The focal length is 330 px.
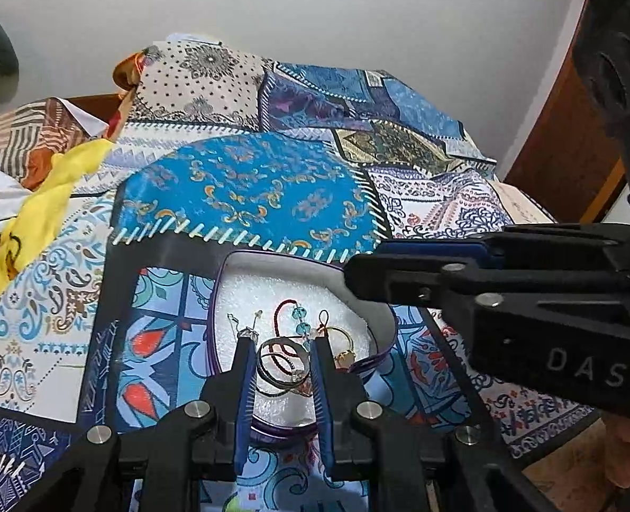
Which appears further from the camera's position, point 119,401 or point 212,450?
point 119,401

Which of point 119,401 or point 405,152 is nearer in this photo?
point 119,401

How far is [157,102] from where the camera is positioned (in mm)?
440

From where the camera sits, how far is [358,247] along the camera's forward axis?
0.255m

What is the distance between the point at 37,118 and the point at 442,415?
994 mm

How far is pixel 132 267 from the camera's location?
179 millimetres

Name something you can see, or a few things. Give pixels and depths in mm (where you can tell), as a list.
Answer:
- red beaded bracelet (291, 310)
- silver ring (282, 367)
- purple heart-shaped tray (217, 317): 148 mm

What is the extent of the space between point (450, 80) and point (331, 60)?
69.6cm

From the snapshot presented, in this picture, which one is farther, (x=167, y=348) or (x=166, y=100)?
(x=166, y=100)

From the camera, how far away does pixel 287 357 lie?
147 mm

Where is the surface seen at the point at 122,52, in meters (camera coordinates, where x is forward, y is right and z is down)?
(0.983, -0.772, -0.865)

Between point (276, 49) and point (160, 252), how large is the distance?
4.450ft

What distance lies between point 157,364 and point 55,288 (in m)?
0.099

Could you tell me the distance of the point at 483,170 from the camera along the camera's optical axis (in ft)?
2.036

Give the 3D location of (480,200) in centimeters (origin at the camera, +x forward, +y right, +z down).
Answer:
(30.1, 17.0, -5.7)

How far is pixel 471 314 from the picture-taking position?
72mm

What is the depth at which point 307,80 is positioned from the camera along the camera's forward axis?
64.7 cm

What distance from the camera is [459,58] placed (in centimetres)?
139.0
